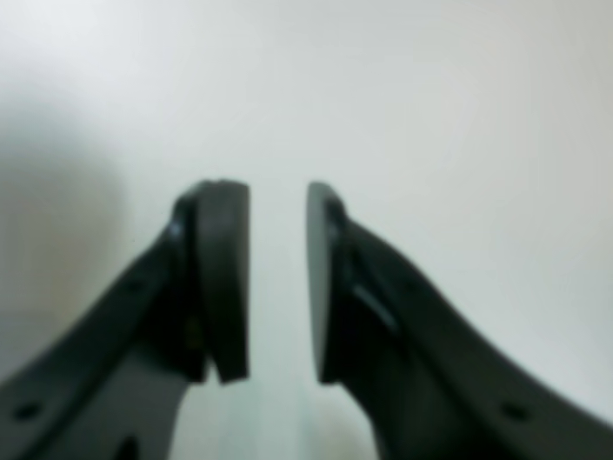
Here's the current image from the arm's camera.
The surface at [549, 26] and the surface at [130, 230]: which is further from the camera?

The surface at [549, 26].

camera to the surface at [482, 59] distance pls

212 millimetres.

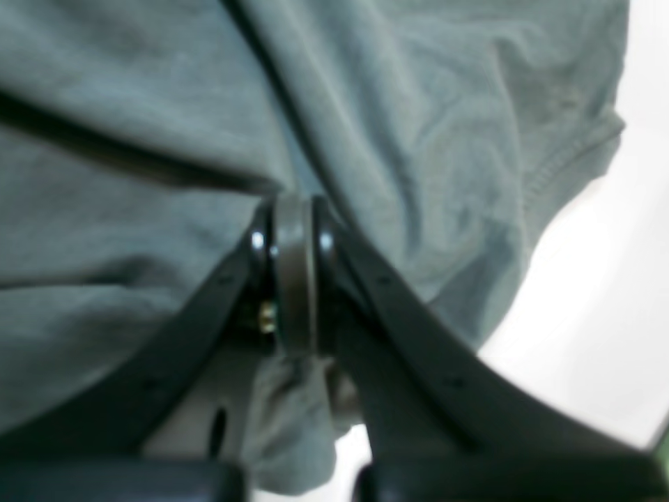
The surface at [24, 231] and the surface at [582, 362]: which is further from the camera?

The surface at [582, 362].

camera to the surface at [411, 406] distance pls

64 millimetres.

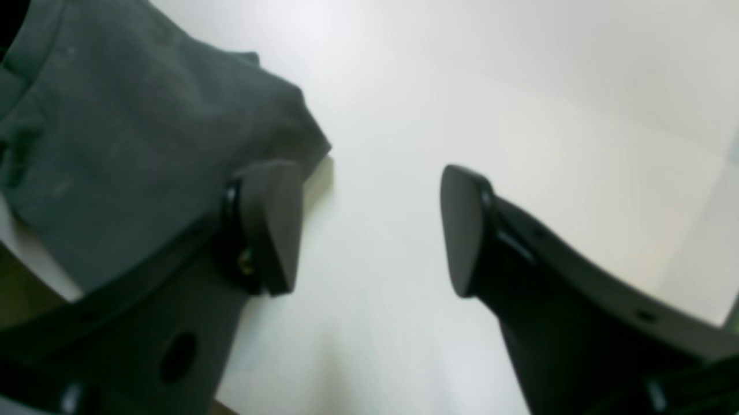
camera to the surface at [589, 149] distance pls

239 millimetres.

